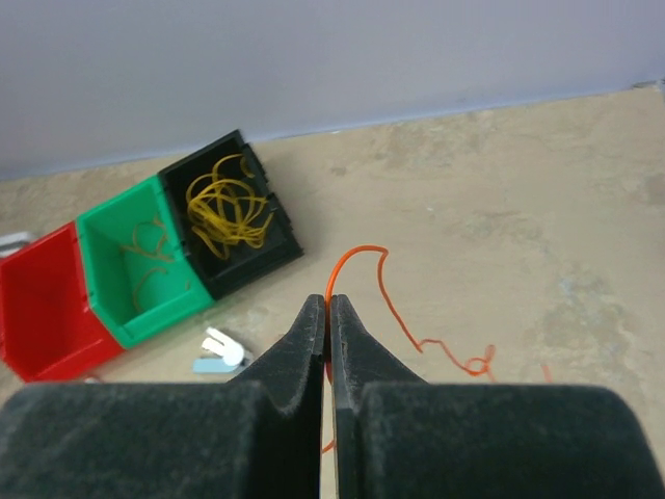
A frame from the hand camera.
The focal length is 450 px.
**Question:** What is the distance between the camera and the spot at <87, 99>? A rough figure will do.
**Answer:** 62 cm

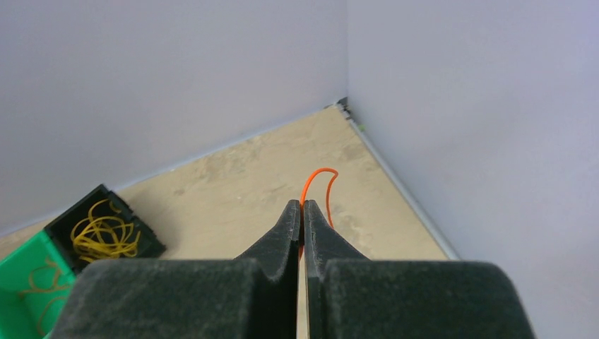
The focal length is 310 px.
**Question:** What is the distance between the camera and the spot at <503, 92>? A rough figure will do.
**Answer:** 33 cm

